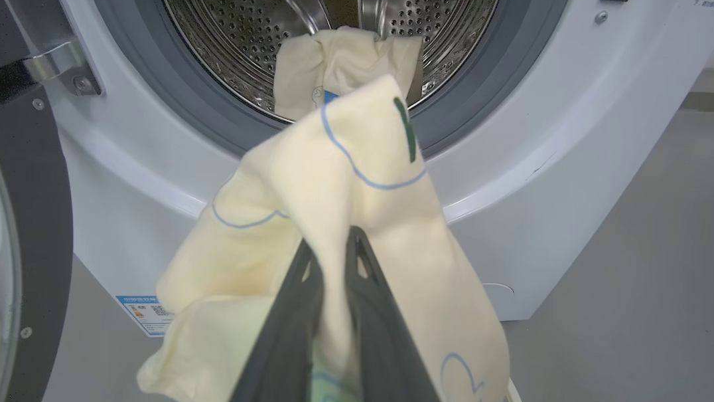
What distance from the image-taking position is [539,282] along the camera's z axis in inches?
16.71

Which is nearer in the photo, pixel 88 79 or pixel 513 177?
pixel 88 79

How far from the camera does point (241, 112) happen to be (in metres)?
0.282

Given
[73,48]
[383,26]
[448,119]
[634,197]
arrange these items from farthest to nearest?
[634,197]
[383,26]
[448,119]
[73,48]

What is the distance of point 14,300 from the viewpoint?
165 millimetres

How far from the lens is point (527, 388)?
16.90 inches

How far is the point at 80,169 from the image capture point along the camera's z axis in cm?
24.5

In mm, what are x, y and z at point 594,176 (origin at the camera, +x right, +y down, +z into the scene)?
(221, -23, 302)

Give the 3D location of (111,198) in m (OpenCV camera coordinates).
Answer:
(-0.213, -0.002, 0.267)

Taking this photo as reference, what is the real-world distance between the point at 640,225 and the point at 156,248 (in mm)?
861

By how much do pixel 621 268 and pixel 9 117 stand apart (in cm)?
80.4

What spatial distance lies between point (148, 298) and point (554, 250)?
0.480 meters

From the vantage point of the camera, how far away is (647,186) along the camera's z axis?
772 millimetres

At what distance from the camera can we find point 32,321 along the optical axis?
0.178 meters

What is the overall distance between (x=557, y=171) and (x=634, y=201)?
619 mm

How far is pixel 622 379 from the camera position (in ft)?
1.443

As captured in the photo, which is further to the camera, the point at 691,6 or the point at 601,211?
the point at 601,211

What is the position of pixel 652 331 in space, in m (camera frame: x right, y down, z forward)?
(0.447, 0.197, 0.494)

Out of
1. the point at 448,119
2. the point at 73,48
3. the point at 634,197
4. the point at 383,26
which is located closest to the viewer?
the point at 73,48

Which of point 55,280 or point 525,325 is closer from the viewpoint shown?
point 55,280

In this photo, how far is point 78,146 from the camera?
0.232 meters

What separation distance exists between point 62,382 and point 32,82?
440mm

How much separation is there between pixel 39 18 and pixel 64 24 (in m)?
0.014
